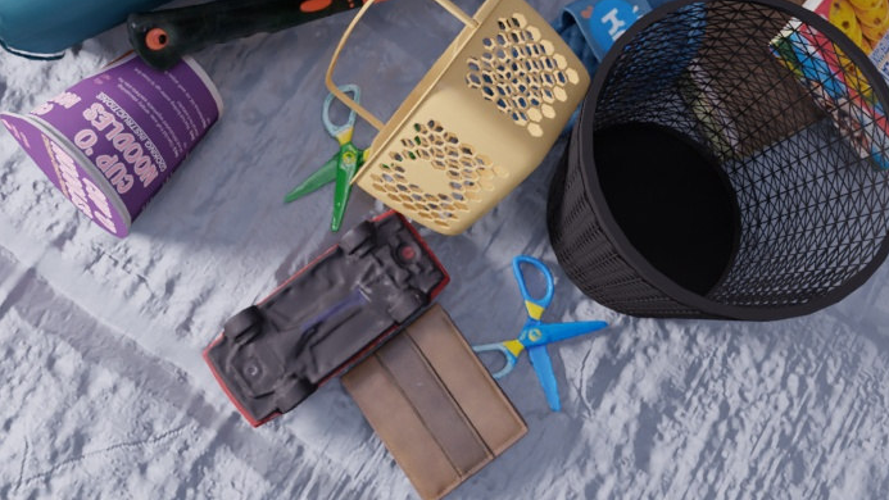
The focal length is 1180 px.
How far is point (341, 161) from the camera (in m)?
0.96
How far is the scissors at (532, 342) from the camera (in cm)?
93.6
